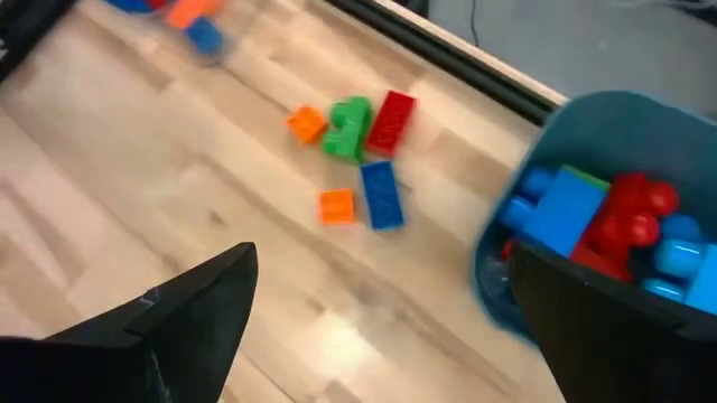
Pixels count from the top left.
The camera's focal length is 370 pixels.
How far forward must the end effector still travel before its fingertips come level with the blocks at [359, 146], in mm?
Around 261 mm
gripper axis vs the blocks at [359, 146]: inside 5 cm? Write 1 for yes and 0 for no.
1
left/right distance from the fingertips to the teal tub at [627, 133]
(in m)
0.193 m right
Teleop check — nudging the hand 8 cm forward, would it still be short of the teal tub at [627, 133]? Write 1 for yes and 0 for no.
1
